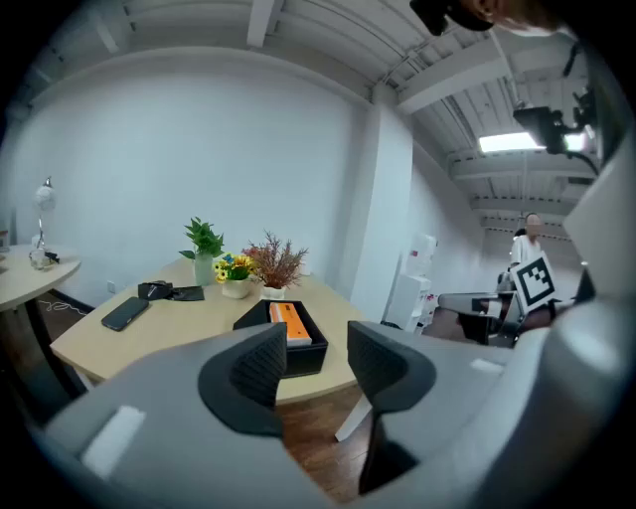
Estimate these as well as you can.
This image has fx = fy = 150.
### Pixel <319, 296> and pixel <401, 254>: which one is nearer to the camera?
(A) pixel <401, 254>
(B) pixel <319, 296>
B

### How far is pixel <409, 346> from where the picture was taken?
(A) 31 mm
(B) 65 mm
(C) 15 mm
B

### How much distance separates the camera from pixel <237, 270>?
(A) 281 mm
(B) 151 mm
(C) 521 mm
C

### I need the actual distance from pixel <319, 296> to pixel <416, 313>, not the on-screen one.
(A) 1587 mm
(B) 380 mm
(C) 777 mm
A

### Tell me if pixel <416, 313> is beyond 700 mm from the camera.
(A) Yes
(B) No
A

